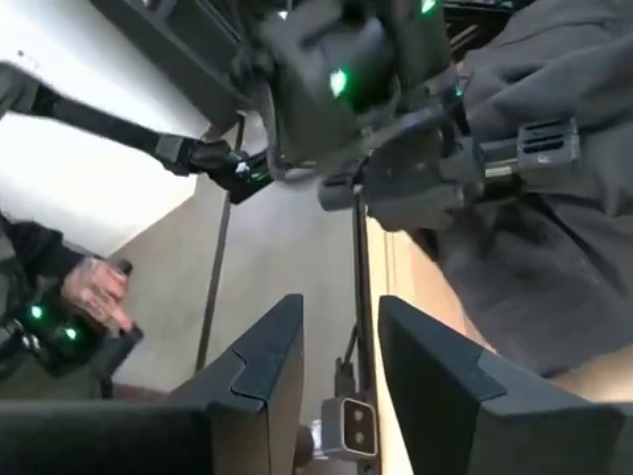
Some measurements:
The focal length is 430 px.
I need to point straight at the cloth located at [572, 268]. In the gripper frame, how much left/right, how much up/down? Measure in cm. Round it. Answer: 17 cm to the right / 6 cm down.
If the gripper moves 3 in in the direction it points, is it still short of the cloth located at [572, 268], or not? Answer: Yes.
